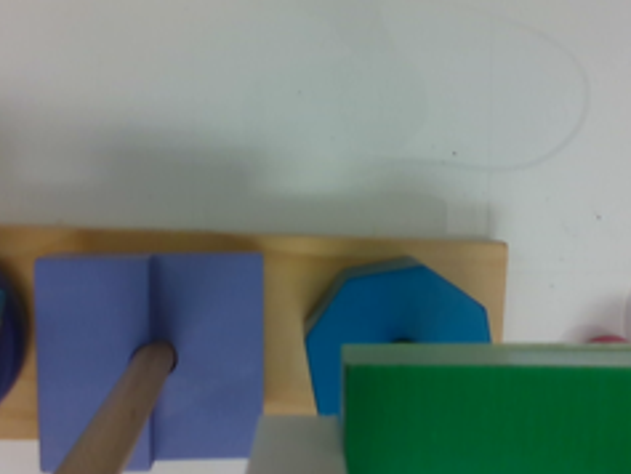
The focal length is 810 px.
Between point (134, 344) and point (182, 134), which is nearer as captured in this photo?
point (134, 344)

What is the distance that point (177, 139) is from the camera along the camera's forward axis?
339 millimetres

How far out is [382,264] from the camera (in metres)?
0.321

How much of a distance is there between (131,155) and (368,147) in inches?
3.88

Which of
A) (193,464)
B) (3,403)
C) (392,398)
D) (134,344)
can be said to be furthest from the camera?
(193,464)

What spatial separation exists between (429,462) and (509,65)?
26.4cm

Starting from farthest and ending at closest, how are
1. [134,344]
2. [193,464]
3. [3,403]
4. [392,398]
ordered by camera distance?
[193,464] > [3,403] > [134,344] > [392,398]

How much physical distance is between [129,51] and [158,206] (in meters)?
0.064

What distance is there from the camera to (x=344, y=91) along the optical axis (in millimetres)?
340

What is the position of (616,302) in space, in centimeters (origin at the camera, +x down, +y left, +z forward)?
(2.8, -12.9, 35.2)

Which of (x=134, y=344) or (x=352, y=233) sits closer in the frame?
(x=134, y=344)

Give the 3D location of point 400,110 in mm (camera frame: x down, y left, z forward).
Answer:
(-53, -36, 341)

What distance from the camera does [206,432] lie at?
0.303 metres

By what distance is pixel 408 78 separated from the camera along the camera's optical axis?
34.0cm

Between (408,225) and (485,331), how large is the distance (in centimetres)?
6.3

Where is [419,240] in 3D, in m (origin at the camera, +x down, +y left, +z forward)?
(0.002, -0.043, 0.337)

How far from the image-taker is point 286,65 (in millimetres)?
338

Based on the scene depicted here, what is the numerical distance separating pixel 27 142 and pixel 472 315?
0.629ft

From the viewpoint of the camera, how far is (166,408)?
11.87 inches

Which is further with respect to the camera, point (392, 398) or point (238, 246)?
point (238, 246)

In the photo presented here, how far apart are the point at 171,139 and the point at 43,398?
114 mm

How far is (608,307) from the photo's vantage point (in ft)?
1.154

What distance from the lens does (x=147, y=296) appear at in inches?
11.44
